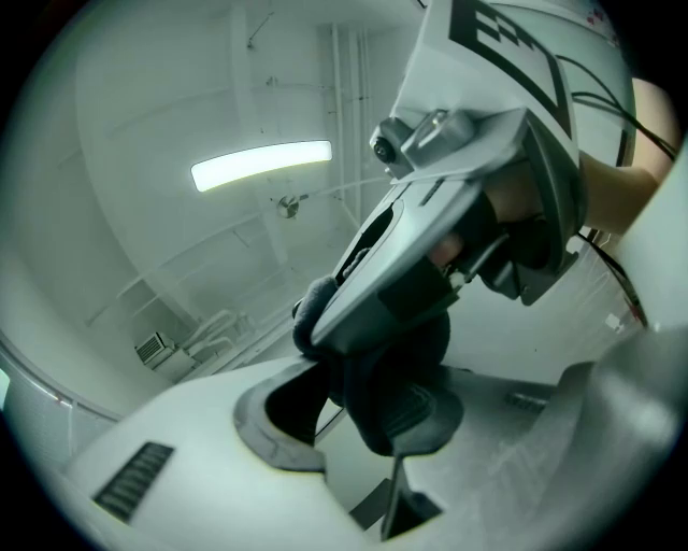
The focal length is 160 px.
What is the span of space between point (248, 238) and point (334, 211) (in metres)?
1.41

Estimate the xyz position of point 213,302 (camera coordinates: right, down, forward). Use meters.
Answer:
(-1.647, 0.364, 1.699)

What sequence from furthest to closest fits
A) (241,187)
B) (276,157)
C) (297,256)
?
(297,256)
(241,187)
(276,157)

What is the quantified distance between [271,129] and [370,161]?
1.40 metres

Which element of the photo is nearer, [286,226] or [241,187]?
[241,187]

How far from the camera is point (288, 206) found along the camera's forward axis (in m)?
1.16

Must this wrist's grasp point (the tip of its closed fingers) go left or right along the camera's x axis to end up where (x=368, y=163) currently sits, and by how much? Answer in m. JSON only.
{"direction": "right", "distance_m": 0.339}

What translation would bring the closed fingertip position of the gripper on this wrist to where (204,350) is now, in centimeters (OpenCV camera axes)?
(-146.7, 74.5, 118.1)

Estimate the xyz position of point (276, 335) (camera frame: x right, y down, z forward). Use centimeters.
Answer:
(-74.8, 67.7, 165.4)

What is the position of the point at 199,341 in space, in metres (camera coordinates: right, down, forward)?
(-1.531, 0.715, 1.299)

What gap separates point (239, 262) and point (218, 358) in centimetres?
111.2

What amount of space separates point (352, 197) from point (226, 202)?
177.2 cm

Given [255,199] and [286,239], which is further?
[286,239]

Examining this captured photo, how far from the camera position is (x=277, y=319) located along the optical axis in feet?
5.55

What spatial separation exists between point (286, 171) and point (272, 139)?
0.41m

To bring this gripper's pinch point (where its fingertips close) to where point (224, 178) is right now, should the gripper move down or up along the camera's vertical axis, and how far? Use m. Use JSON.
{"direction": "up", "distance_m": 0.688}

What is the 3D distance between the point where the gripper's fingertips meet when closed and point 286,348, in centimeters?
194.9

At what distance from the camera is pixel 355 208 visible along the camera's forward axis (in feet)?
8.28

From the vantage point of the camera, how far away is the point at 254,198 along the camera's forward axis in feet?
5.30

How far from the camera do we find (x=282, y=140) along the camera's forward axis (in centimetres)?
150.2

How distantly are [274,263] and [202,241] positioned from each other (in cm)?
93.4

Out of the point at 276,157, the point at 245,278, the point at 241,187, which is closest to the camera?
the point at 276,157

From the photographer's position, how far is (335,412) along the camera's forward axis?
4.327ft

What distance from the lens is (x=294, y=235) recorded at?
2.16 m

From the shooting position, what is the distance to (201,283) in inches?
60.34

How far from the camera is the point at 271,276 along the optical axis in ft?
6.97

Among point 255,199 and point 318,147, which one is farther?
point 255,199
